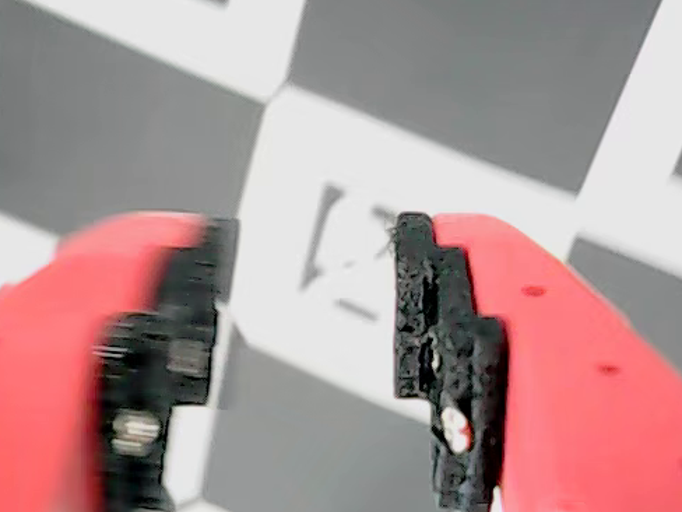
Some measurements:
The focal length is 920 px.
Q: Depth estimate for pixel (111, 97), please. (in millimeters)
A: 233mm
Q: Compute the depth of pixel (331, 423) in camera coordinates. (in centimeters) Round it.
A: 26cm
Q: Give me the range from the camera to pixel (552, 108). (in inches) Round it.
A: 8in
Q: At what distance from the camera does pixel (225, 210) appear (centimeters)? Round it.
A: 24cm
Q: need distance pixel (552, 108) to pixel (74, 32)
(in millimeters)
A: 120mm
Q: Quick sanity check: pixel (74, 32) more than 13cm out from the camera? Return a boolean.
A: true
